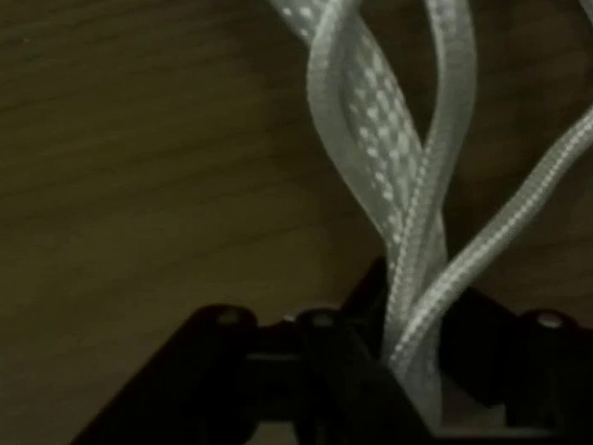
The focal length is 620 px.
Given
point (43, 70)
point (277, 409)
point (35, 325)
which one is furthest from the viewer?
point (35, 325)

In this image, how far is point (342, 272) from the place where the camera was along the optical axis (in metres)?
0.161

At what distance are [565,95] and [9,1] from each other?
0.129 metres

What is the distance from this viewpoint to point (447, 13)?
12.2cm

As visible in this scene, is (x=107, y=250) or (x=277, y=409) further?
(x=107, y=250)

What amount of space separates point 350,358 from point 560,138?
0.081m

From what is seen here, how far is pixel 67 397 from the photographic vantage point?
17.0 cm

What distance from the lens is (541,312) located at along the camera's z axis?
13.1 centimetres

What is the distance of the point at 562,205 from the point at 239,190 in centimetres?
8.1

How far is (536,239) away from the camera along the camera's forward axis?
0.520ft

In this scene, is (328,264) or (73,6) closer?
(73,6)

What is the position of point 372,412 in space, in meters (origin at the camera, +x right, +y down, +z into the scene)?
(0.011, 0.028, 0.092)

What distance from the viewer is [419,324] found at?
13.5 centimetres

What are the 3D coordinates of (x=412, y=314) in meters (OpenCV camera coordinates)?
(0.025, 0.020, 0.136)

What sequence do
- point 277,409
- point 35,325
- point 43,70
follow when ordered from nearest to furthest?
1. point 277,409
2. point 43,70
3. point 35,325

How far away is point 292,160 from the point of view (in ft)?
0.494

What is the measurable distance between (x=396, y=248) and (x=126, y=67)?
74 millimetres

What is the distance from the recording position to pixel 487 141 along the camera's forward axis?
0.149 metres

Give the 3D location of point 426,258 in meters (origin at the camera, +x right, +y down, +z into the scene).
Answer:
(0.028, 0.008, 0.136)

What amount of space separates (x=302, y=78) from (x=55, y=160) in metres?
0.063

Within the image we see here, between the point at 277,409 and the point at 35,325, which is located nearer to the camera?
the point at 277,409

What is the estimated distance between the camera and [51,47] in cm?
14.0

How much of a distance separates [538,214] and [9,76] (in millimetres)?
132
